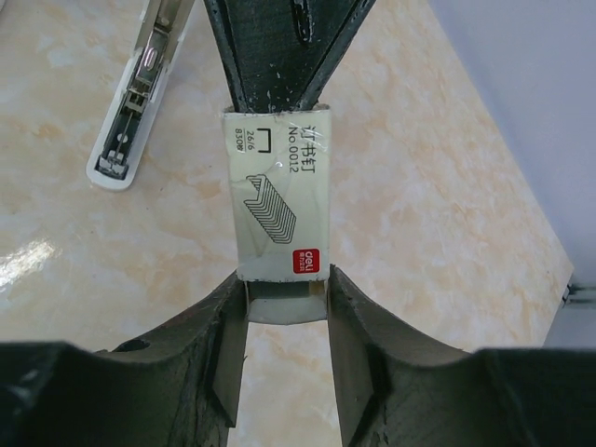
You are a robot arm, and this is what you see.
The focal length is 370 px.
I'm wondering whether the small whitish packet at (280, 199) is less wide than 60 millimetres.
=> Yes.
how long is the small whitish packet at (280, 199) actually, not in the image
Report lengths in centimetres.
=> About 5 centimetres.
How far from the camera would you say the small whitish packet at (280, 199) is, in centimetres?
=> The small whitish packet at (280, 199) sits about 11 centimetres away.
